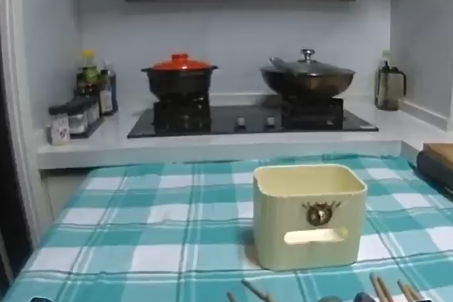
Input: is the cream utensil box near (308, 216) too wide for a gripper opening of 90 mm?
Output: yep
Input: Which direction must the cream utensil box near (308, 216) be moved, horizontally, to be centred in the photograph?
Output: left
